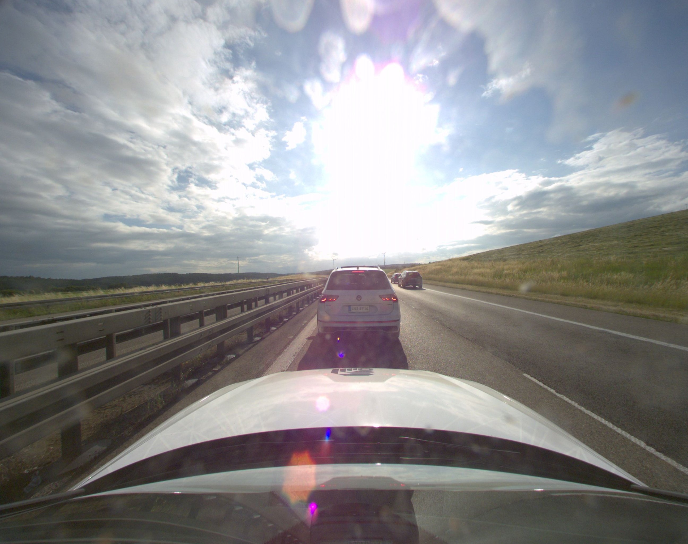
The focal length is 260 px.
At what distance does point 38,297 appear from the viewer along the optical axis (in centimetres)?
1393

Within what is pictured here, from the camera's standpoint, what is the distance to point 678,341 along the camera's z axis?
5.47 meters

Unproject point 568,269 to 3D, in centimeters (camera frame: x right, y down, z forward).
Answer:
(2170, -6, 2538)

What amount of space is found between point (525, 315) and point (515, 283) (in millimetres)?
14492

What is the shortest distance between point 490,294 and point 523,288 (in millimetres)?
4894

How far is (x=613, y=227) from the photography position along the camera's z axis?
197 feet

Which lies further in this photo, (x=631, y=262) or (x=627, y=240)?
(x=627, y=240)

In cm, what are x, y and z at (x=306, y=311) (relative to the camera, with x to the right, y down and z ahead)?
(-171, 164, 1050)

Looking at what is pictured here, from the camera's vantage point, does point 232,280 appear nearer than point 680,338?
No

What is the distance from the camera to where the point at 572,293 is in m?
14.7

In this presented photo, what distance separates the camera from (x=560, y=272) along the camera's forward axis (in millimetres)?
25336

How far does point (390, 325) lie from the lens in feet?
16.6

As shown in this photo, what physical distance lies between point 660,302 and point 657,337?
7634mm

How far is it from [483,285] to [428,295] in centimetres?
1172

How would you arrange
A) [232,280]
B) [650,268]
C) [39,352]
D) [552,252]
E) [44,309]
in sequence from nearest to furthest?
1. [39,352]
2. [44,309]
3. [650,268]
4. [232,280]
5. [552,252]

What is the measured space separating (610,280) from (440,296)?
11.9 metres

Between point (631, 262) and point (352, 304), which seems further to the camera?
point (631, 262)

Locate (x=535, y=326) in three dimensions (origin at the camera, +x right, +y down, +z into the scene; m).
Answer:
(5.02, 1.48, 6.92)

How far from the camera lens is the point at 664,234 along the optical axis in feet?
110

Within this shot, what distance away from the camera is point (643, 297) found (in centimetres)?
1144

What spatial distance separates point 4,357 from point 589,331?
1367 cm

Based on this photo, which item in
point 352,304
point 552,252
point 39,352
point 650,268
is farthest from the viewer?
point 552,252

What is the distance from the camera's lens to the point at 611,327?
22.3 feet
